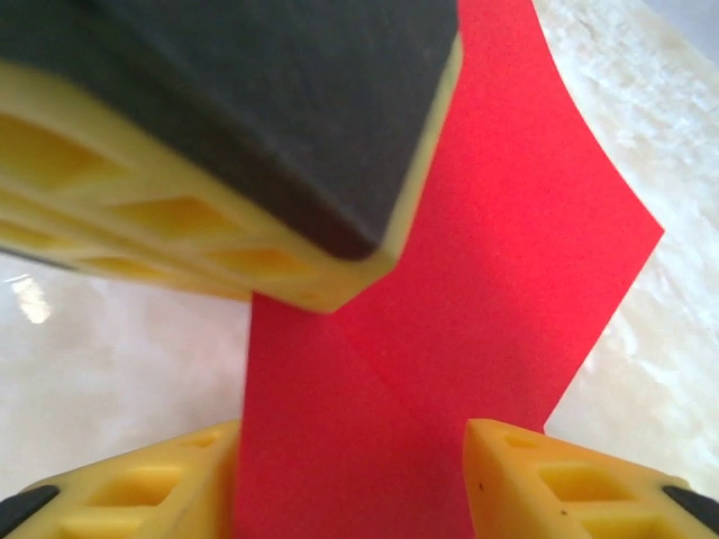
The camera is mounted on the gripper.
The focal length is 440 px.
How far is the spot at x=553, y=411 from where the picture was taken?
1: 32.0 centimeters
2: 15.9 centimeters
2
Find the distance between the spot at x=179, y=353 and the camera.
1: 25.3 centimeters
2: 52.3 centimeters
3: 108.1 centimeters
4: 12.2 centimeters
4
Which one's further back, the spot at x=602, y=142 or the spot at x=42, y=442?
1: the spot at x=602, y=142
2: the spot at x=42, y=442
1
